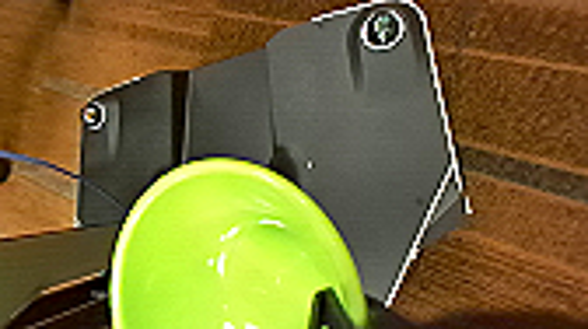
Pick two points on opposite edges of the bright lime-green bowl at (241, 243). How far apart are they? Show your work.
True span ≈ 9.7 cm
Edges: (117, 243), (344, 243)
Apparent span = 344 - 117 = 227 px
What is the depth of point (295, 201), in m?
0.123
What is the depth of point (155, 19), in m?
0.970
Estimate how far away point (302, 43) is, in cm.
46.6
